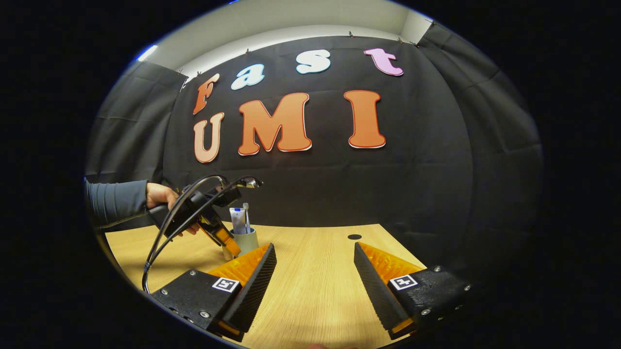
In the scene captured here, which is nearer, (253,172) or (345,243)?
(345,243)

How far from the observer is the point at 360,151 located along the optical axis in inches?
22.91

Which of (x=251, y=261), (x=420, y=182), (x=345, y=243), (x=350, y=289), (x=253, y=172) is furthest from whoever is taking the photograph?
(x=253, y=172)

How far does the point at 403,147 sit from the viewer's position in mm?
548

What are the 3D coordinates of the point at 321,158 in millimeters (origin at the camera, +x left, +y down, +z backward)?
(-38, -94, -613)

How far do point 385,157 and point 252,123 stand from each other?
61.6 cm

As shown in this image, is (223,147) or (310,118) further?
(223,147)

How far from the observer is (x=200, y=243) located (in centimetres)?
39.4

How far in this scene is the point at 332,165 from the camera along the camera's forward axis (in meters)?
0.609

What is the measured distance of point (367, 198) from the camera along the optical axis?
602 millimetres

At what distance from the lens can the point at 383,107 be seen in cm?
54.5

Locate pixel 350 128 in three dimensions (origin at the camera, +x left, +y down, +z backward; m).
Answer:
(-0.152, -0.227, -0.577)

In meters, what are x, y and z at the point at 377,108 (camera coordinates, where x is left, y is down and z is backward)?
(-0.271, -0.334, -0.550)

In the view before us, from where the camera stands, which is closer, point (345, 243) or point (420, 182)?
point (345, 243)

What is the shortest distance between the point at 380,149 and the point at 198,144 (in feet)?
3.256

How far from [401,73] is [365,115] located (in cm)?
39.0

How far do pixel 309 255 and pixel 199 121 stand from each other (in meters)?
1.043

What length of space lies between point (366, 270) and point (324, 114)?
623 mm

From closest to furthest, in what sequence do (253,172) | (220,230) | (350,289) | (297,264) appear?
(350,289) → (220,230) → (297,264) → (253,172)

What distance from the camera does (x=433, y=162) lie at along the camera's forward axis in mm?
524

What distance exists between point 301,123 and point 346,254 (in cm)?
56.4

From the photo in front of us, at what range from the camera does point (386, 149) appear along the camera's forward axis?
56.2cm

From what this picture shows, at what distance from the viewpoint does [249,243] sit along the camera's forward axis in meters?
0.366
